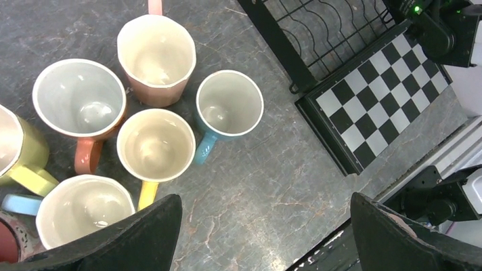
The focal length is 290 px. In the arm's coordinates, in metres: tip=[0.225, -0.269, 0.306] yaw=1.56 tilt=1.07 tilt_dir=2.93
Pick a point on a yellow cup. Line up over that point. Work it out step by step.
Yellow cup: pixel (5, 127)
Spot straight below the gripper: (196, 206)
Gap right in the image ≈ -0.201 m
Gap up in the image ≈ 0.078 m
Image right, in the arm's axes = (cos(yaw), sin(yaw)) = (cos(1.56), sin(1.56)) = (0.011, 1.000)
Image up, in the arm's axes = (-sin(yaw), cos(yaw)) = (-1.000, 0.011)
Move = gap right × image right + gap up × image up = -0.201 × (0.011, 1.000) + 0.078 × (-1.000, 0.011) = (-0.080, -0.200) m
New position = tip + move = (0.225, -0.269) + (-0.080, -0.200) = (0.145, -0.469) m
Length of the move = √((-0.080)² + (-0.200)²) = 0.215 m
Lined up to begin with (within 0.02 m)? 0.215 ≥ 0.02, so no
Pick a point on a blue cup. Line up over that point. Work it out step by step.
Blue cup: pixel (19, 203)
Spot straight below the gripper: (196, 206)
Gap right in the image ≈ -0.172 m
Gap up in the image ≈ 0.001 m
Image right, in the arm's axes = (cos(yaw), sin(yaw)) = (cos(1.56), sin(1.56)) = (0.011, 1.000)
Image up, in the arm's axes = (-sin(yaw), cos(yaw)) = (-1.000, 0.011)
Move = gap right × image right + gap up × image up = -0.172 × (0.011, 1.000) + 0.001 × (-1.000, 0.011) = (-0.003, -0.172) m
New position = tip + move = (0.225, -0.269) + (-0.003, -0.172) = (0.222, -0.441) m
Length of the move = √((-0.003)² + (-0.172)²) = 0.172 m
Lined up to begin with (within 0.02 m)? 0.172 ≥ 0.02, so no
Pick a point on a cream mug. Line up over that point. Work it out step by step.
Cream mug: pixel (155, 43)
Spot straight below the gripper: (196, 206)
Gap right in the image ≈ -0.065 m
Gap up in the image ≈ 0.195 m
Image right, in the arm's axes = (cos(yaw), sin(yaw)) = (cos(1.56), sin(1.56)) = (0.011, 1.000)
Image up, in the arm's axes = (-sin(yaw), cos(yaw)) = (-1.000, 0.011)
Move = gap right × image right + gap up × image up = -0.065 × (0.011, 1.000) + 0.195 × (-1.000, 0.011) = (-0.196, -0.063) m
New position = tip + move = (0.225, -0.269) + (-0.196, -0.063) = (0.029, -0.332) m
Length of the move = √((-0.196)² + (-0.063)²) = 0.206 m
Lined up to begin with (within 0.02 m)? 0.206 ≥ 0.02, so no
